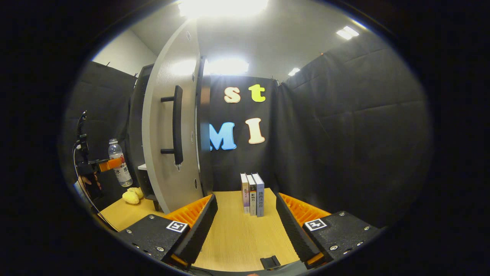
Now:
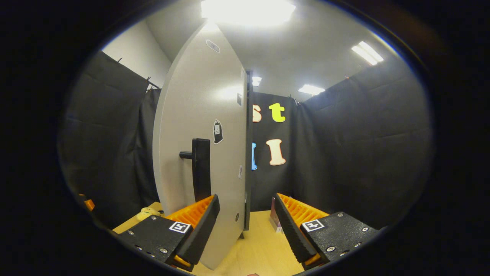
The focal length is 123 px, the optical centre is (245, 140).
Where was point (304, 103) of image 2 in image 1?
[284, 82]
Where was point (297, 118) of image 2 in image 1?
[277, 97]
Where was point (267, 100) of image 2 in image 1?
[247, 82]
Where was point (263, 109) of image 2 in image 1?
[243, 90]
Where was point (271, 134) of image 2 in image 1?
[251, 113]
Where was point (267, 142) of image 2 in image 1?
[246, 122]
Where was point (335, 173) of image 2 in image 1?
[314, 150]
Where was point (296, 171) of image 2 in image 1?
[277, 149]
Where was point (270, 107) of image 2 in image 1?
[250, 88]
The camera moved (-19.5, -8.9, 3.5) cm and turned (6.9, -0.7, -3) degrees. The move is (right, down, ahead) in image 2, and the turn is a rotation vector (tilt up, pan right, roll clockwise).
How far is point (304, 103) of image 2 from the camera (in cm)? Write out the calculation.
Same point in image 1: (284, 82)
Lens distortion: too large to triangulate
Depth ≈ 130.0 cm
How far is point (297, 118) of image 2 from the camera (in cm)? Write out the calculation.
Same point in image 1: (277, 97)
Lens distortion: too large to triangulate
Depth ≈ 135.6 cm
